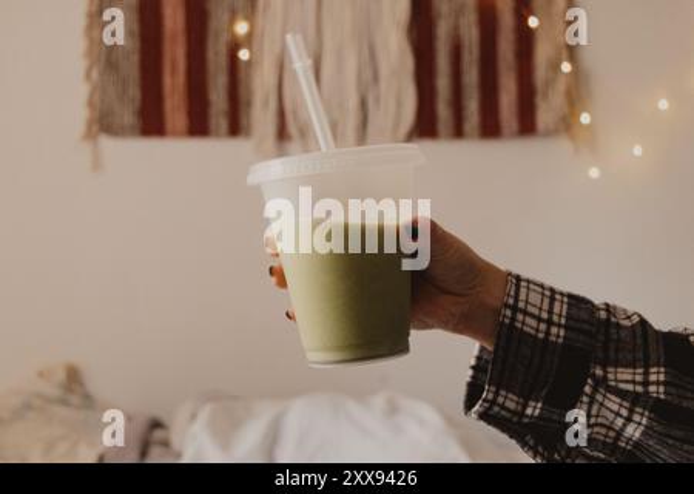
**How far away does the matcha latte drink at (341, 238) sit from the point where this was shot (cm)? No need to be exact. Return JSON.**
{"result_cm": 74}

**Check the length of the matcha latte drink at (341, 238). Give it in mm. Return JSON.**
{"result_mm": 182}

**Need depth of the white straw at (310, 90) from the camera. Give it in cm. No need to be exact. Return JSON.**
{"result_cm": 78}

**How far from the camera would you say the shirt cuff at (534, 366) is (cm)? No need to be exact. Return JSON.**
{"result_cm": 81}

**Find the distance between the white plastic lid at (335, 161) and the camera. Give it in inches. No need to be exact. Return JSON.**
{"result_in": 28}

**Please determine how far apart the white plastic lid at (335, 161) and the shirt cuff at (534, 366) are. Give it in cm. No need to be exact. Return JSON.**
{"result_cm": 19}

